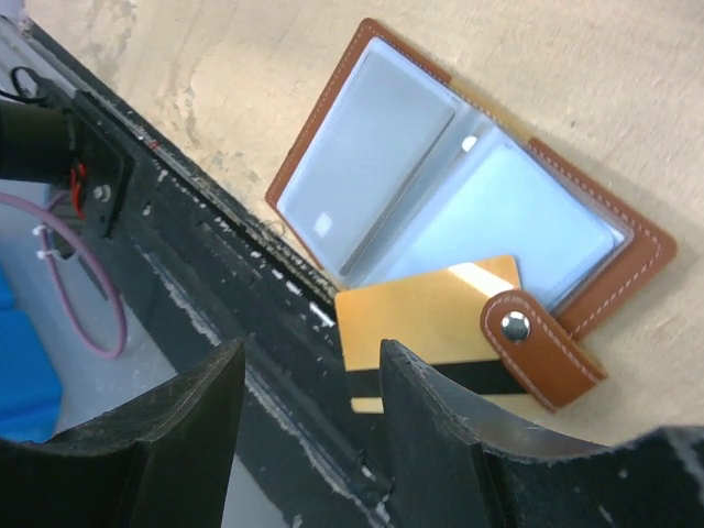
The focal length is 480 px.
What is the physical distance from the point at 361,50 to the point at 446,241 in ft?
0.32

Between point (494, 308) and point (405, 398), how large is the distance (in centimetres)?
7.7

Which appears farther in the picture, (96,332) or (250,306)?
(96,332)

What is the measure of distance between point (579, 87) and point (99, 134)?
0.34 meters

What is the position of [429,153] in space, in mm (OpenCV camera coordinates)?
(30, -43, 190)

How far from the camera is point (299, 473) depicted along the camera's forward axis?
244mm

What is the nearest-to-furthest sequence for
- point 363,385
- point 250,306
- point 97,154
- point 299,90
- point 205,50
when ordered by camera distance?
point 363,385 < point 299,90 < point 250,306 < point 205,50 < point 97,154

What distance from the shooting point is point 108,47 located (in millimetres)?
374

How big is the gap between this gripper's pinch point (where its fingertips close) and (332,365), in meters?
0.09

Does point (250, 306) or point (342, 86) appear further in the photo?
point (250, 306)

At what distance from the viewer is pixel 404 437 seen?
10.4cm

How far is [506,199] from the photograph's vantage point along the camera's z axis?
0.17 m

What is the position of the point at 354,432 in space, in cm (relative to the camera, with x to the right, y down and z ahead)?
(0.1, 8.0, 22.6)

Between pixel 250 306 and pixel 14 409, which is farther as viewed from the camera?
pixel 14 409

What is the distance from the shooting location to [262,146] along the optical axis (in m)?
0.27

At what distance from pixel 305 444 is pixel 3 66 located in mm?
561

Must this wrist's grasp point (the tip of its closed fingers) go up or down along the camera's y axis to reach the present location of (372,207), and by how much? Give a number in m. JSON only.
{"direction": "up", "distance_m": 0.053}

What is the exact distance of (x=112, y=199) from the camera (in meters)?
0.35

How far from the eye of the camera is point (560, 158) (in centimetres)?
16.9

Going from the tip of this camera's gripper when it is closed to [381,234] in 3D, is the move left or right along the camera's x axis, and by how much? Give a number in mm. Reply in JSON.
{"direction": "right", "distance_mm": 25}

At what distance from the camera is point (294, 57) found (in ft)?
0.81

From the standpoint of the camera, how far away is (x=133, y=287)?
0.34m

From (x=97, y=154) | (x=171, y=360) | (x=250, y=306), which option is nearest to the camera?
(x=250, y=306)

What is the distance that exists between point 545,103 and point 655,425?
0.371 feet

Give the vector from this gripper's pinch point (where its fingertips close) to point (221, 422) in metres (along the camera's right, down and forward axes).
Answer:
(-0.016, 0.008, -0.041)

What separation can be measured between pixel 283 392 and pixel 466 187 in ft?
0.48

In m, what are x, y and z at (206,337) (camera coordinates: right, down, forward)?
(-0.090, 0.045, 0.289)
